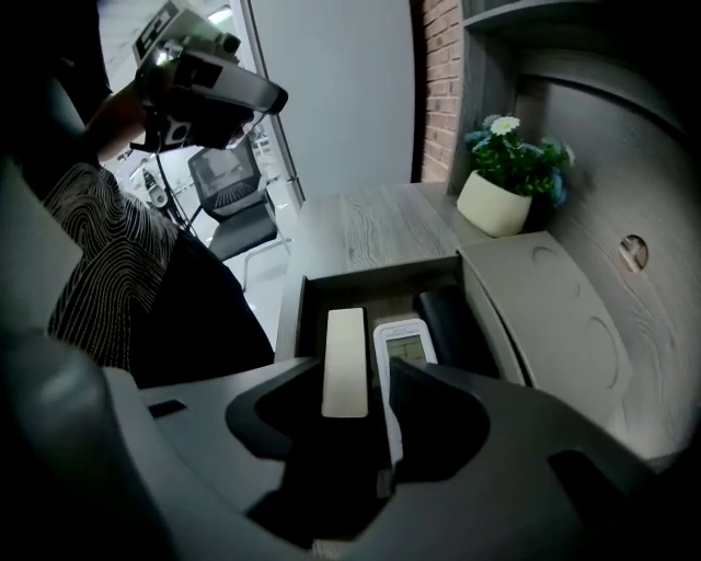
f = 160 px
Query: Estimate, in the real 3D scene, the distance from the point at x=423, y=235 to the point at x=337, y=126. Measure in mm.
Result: The distance is about 571 millimetres.
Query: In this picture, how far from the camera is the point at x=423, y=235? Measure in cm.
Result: The camera is 24.6 centimetres from the point at x=423, y=235.
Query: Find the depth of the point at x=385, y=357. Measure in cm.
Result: Around 13.0 centimetres.
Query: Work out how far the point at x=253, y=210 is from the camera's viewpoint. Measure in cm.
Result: Close to 108.5 centimetres.
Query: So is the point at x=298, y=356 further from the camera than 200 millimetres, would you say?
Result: No
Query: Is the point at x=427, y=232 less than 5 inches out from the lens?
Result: No
